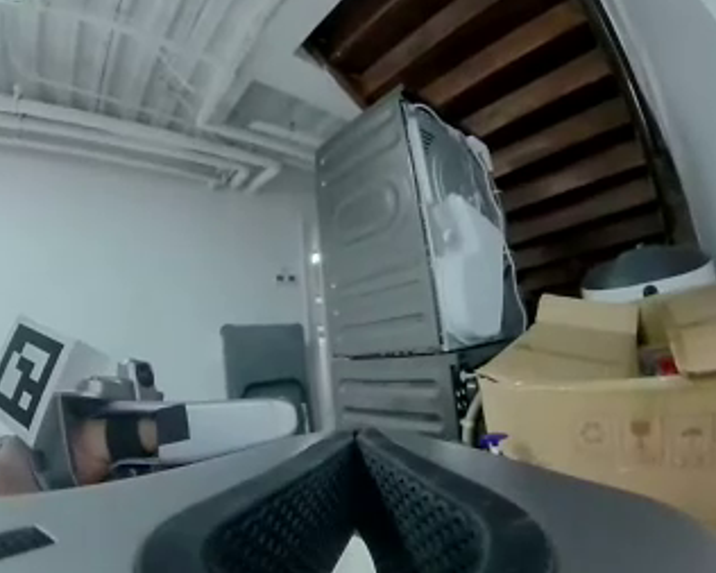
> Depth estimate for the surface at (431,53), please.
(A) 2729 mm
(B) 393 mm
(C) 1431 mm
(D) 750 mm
(C) 1431 mm
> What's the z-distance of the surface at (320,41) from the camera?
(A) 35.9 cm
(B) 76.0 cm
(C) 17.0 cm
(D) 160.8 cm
(D) 160.8 cm
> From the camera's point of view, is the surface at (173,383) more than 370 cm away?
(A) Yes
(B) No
(B) No
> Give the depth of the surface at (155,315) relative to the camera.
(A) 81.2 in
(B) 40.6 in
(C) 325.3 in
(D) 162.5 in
(A) 81.2 in
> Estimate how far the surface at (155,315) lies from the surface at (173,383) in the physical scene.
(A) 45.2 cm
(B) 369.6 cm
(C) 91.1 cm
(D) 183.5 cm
(A) 45.2 cm
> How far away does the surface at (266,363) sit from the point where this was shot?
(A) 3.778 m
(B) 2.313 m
(B) 2.313 m
